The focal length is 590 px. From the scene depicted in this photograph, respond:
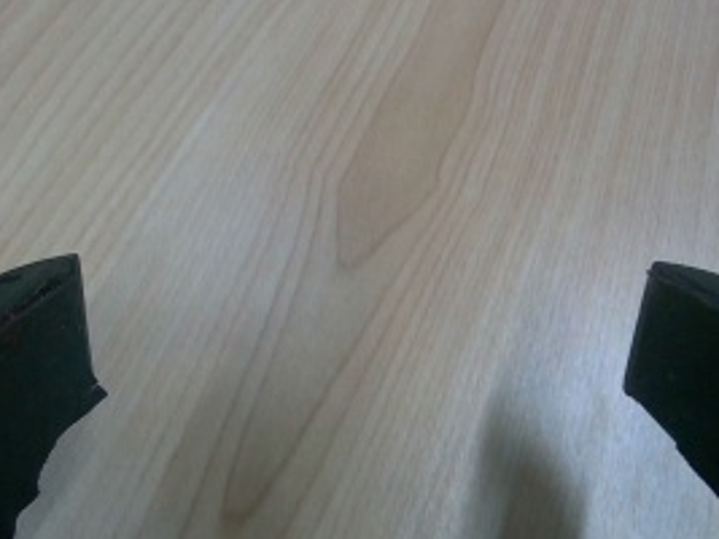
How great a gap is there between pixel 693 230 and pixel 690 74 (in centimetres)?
5.3

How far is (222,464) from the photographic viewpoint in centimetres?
11.4

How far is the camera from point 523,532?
111 millimetres

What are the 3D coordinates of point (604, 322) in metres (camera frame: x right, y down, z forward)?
(0.053, 0.011, 0.132)

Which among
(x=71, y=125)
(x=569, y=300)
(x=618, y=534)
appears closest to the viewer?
(x=618, y=534)

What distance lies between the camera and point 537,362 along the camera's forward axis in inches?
5.01

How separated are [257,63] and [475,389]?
0.360ft

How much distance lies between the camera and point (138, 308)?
12.9cm

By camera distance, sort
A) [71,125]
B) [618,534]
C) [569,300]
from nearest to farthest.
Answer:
[618,534] < [569,300] < [71,125]

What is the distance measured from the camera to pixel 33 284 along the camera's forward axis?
0.08 meters

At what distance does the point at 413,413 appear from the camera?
121 mm

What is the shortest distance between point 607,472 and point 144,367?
95mm

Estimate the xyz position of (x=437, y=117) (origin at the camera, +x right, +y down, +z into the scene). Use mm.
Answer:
(21, -41, 159)

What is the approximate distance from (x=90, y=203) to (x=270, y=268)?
5.1cm

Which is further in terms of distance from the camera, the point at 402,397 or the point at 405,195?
the point at 405,195

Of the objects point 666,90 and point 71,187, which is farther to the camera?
point 666,90

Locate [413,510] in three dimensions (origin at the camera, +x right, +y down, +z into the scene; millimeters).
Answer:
(10, 45, 112)

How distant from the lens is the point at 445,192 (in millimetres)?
147

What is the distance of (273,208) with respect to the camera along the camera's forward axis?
143mm

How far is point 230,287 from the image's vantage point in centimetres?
13.3

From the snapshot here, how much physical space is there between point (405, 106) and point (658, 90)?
69 millimetres
